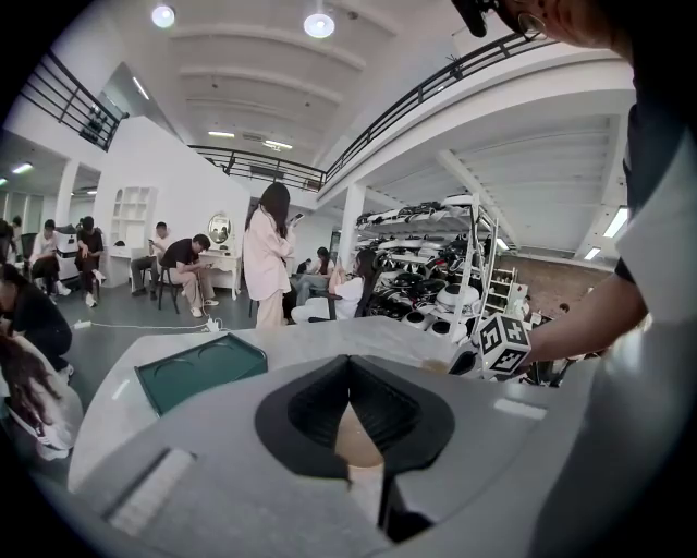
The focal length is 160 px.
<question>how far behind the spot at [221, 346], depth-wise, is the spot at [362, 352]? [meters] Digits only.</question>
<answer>0.23</answer>
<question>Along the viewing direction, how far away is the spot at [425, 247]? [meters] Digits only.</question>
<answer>1.59</answer>
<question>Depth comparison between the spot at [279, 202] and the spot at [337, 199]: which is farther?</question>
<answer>spot at [337, 199]</answer>
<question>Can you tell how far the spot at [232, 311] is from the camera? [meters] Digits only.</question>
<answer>2.25</answer>
